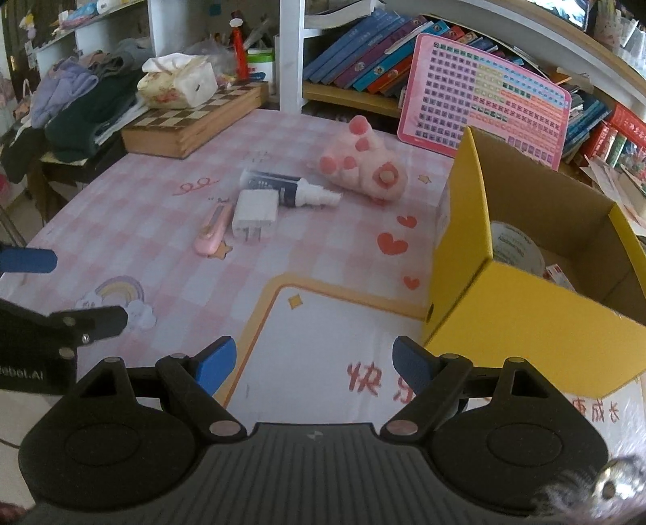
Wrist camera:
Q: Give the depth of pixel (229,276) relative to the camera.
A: 27.2 cm
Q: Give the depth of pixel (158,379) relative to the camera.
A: 7.7 cm
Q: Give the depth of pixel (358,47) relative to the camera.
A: 46.5 cm
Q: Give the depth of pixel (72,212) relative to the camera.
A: 32.6 cm
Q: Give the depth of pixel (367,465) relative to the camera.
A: 4.7 cm
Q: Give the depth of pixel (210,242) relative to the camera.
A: 28.1 cm
